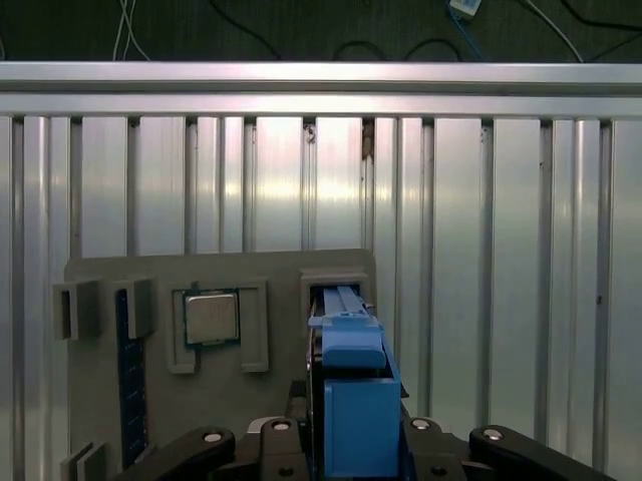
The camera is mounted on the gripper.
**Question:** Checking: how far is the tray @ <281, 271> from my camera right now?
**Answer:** 260 mm

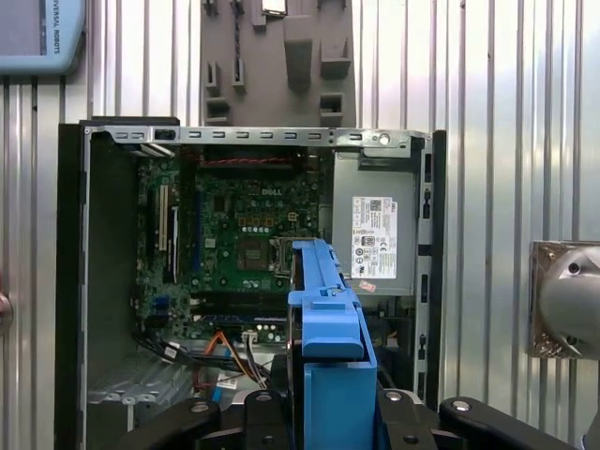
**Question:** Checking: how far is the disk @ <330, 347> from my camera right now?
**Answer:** 109 mm

